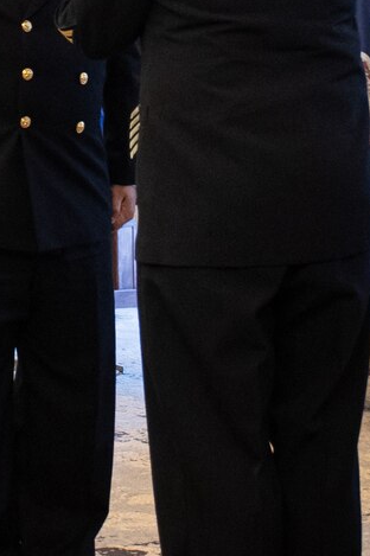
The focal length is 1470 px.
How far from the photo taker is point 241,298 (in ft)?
6.33

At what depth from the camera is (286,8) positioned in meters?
1.92

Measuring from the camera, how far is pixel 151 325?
200cm

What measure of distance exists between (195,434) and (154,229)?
0.28 metres

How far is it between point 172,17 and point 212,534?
27.0 inches

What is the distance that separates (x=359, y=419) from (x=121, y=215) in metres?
0.91

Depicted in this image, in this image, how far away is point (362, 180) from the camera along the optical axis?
2.01 metres

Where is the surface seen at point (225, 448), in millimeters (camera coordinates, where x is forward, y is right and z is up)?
(1954, 53, -222)

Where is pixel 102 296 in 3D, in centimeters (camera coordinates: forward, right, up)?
(264, -15, -3)

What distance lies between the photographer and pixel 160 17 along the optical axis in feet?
6.46

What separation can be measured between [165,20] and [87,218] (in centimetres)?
69

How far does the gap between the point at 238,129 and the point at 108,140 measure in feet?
2.91

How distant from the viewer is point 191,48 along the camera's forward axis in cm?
194

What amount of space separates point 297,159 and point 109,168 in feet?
2.93

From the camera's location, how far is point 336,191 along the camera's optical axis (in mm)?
1961

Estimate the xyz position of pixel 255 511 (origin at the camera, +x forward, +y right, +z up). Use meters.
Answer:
(1.96, 0.09, -0.30)

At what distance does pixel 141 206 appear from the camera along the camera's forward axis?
2029mm

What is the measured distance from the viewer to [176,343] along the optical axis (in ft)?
6.49
